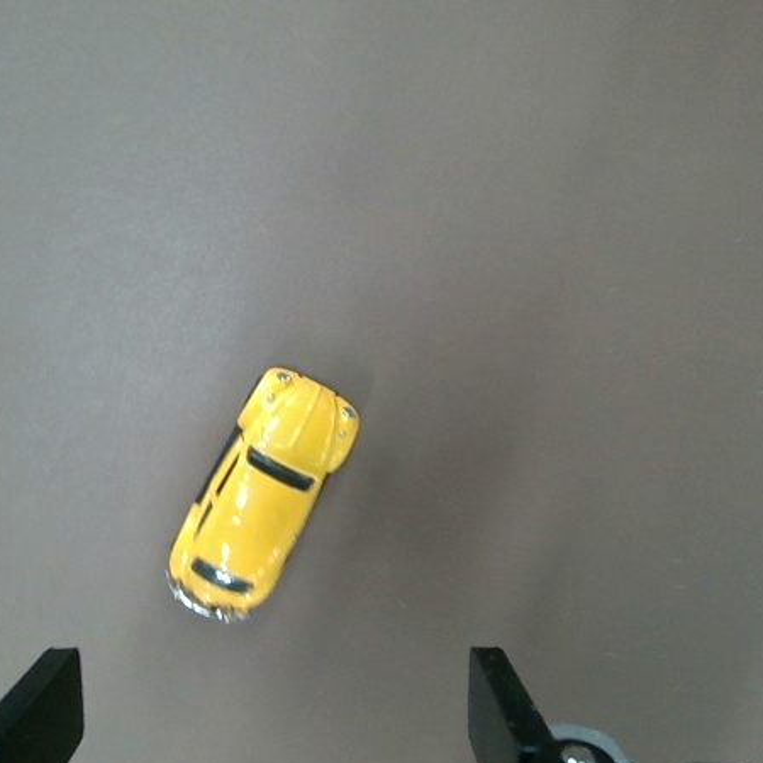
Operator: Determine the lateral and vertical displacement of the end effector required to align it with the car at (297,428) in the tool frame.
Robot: right by 0.002 m, then up by 0.048 m
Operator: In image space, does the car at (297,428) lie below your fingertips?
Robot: no
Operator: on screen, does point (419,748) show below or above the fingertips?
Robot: below
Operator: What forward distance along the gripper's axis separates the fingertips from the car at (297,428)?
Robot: approximately 0.103 m
